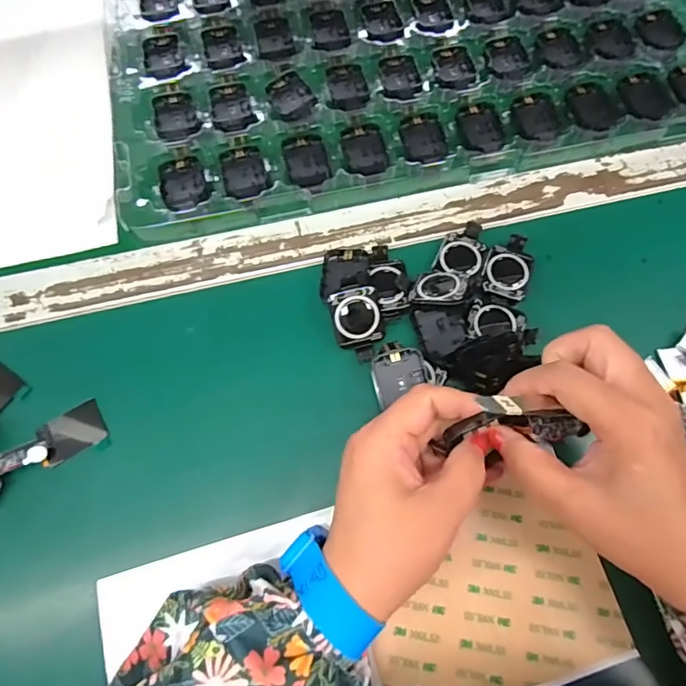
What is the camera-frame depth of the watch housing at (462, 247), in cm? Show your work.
Edge pixels: (470, 223), (470, 277)
True size across the line of sight ≈ 3.9 cm
Size in the image = 277 − 223 = 54 px
Focal length ≈ 510 px
Depth = focal length × true size ÷ size in the image = 510 × 3.9 ÷ 54 = 36.8 cm
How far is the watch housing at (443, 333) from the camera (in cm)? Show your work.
Edge pixels: (414, 329), (468, 329)
True size across the line of sight ≈ 3.6 cm
Size in the image = 468 − 414 = 54 px
Depth = focal length × true size ÷ size in the image = 510 × 3.6 ÷ 54 = 34.0 cm
